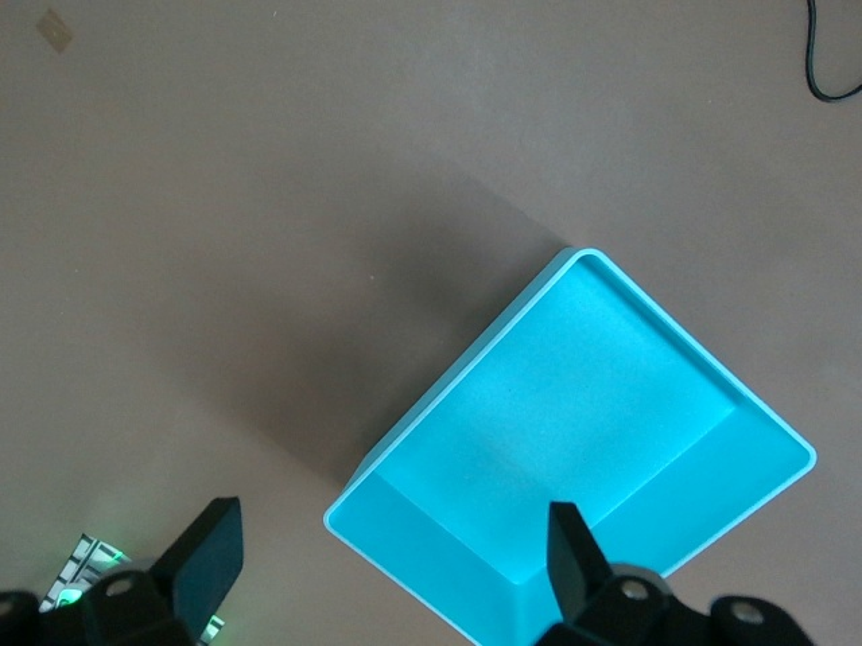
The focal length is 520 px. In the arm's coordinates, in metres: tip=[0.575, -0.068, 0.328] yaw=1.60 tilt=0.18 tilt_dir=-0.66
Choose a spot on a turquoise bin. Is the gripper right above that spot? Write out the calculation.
Turquoise bin: at (579, 444)
Going straight down, the gripper lands at: (459, 299)
Error right in the picture ~ 0.116 m
Error up in the picture ~ -0.142 m
Picture right, in the arm's axes = (cos(yaw), sin(yaw)) = (cos(1.60), sin(1.60)) = (-0.029, 1.000)
Picture up, in the arm's axes = (-sin(yaw), cos(yaw)) = (-1.000, -0.029)
Move = error right * picture right + error up * picture up = 0.116 * (-0.029, 1.000) + (-0.142) * (-1.000, -0.029) = (0.139, 0.120) m
Target = tip + move = (0.575, -0.068) + (0.139, 0.120) = (0.714, 0.052) m
Distance to move = sqrt(0.139**2 + 0.120**2) = 0.184 m
Lined up (within 0.02 m)? 0.184 >= 0.02, so no
